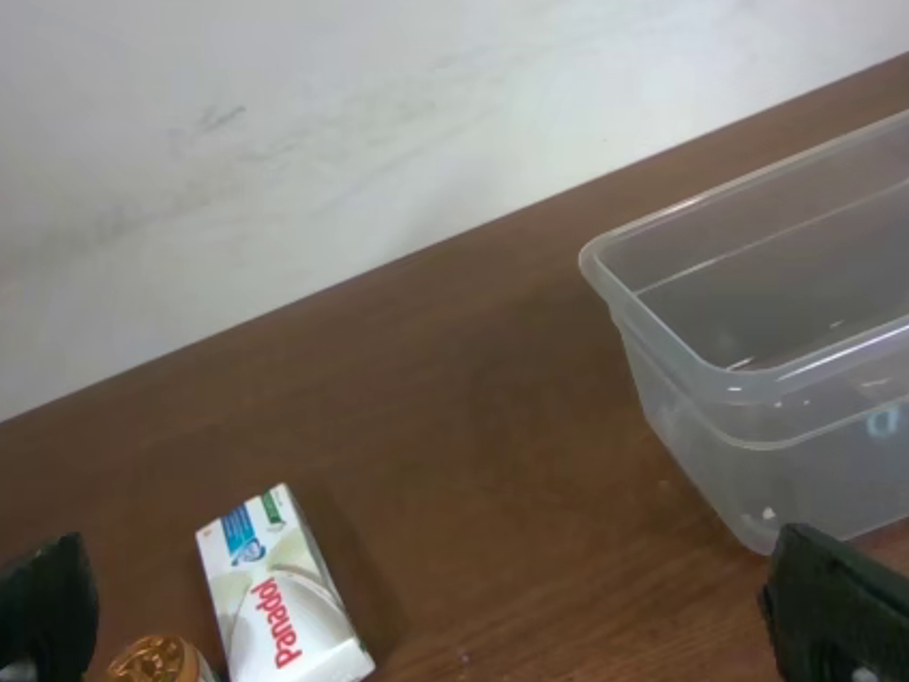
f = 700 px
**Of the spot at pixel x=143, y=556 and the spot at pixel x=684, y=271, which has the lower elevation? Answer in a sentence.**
The one that's lower is the spot at pixel x=143, y=556.

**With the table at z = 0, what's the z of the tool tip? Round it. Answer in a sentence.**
To bring its tips level with the table, the hand must descend 7 in.

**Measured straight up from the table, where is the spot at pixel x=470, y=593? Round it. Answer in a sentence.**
Measured up from the table, the spot at pixel x=470, y=593 is at 0 in.

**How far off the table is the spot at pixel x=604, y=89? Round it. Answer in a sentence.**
Measured up from the table, the spot at pixel x=604, y=89 is at 3 in.

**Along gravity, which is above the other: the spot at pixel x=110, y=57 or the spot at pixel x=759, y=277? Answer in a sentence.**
Of the spot at pixel x=110, y=57 and the spot at pixel x=759, y=277, the spot at pixel x=110, y=57 is higher.

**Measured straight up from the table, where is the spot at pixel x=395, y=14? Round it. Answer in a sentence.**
Relative to the table, the height of the spot at pixel x=395, y=14 is 8 in.

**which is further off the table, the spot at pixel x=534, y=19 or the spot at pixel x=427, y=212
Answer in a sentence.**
Of the spot at pixel x=534, y=19 and the spot at pixel x=427, y=212, the spot at pixel x=534, y=19 is higher.

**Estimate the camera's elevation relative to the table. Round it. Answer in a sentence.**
The lens's height over the table is 10 in.

